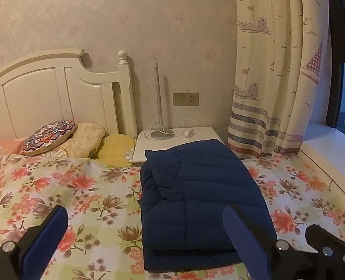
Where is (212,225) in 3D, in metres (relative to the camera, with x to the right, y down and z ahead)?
(0.067, 0.133, 0.272)

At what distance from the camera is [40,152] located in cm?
85.4

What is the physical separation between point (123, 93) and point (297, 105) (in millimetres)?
967

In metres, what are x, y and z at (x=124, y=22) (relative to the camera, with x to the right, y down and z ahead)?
(-0.274, -0.761, 1.010)

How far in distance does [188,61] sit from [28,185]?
1.106m

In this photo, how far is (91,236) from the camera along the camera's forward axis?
34.8cm

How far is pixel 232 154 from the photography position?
480mm

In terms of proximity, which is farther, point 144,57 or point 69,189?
point 144,57

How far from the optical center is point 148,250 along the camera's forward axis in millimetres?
284

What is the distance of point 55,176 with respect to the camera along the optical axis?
0.481 meters

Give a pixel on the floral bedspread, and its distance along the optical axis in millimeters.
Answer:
(72, 193), 466 millimeters

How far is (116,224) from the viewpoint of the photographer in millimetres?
388

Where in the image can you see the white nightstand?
[202,135]

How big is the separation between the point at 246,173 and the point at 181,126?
0.936 m

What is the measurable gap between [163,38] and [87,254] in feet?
3.867

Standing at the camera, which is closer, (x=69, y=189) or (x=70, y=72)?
(x=69, y=189)

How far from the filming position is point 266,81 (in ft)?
2.877

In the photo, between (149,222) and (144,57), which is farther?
(144,57)

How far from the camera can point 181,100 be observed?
125.2 centimetres
